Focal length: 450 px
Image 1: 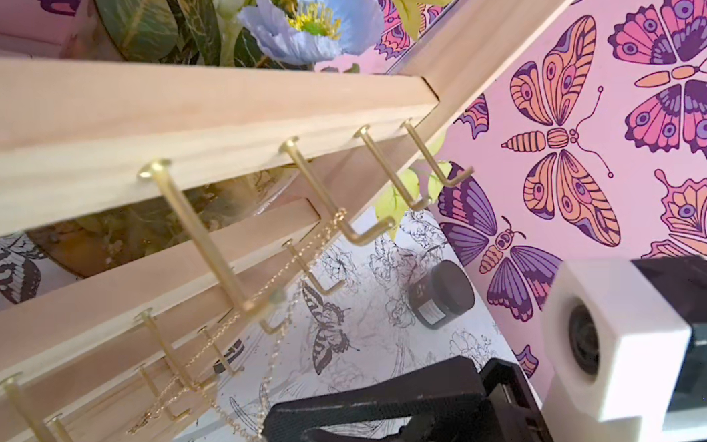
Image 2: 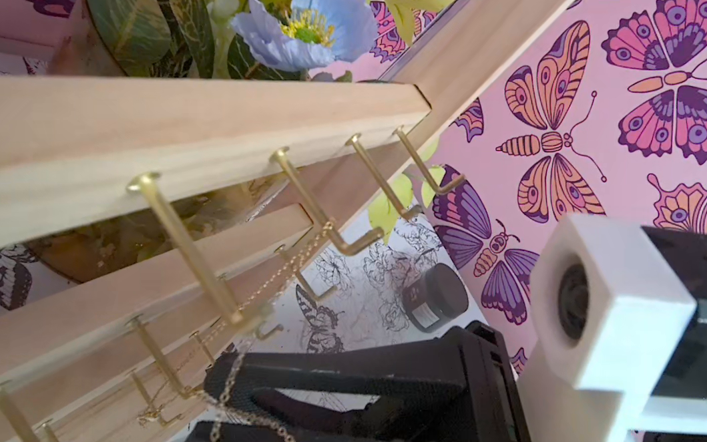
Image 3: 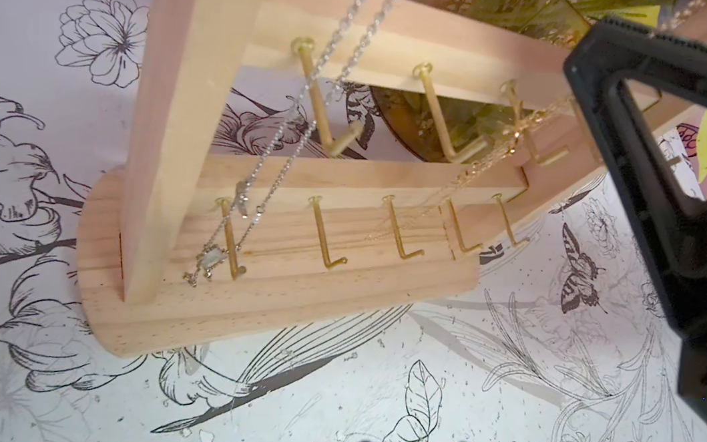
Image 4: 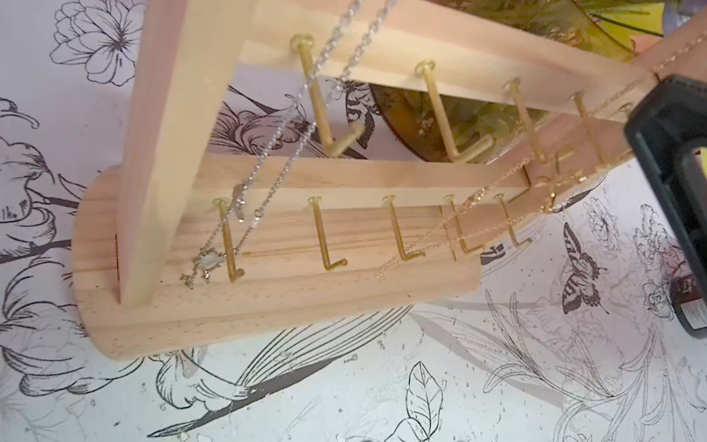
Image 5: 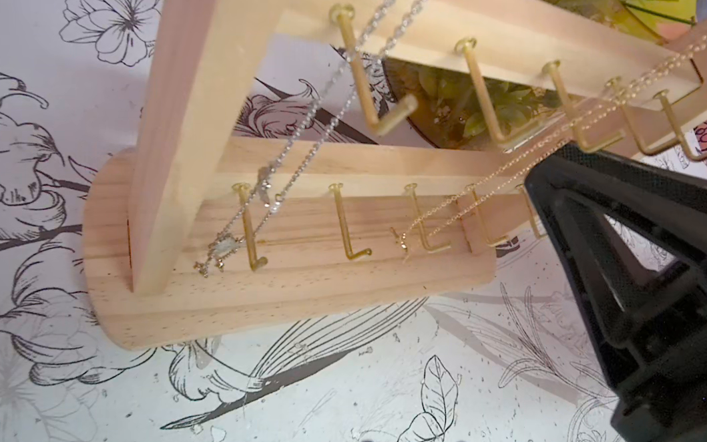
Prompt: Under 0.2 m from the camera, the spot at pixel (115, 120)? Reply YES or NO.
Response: NO

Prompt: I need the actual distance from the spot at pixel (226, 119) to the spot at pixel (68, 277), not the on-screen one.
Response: 0.149 m

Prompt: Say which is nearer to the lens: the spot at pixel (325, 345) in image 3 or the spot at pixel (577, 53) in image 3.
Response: the spot at pixel (577, 53) in image 3

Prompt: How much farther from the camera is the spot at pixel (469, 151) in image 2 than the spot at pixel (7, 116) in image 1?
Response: 0.701 m

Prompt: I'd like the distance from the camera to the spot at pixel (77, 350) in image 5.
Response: 0.212 m

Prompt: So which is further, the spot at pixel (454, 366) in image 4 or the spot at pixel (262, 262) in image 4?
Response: the spot at pixel (454, 366) in image 4

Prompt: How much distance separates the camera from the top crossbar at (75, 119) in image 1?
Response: 0.075 m

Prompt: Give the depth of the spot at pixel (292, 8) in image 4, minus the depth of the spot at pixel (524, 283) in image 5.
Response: -0.241 m

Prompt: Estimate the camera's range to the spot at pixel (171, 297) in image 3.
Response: 0.238 m

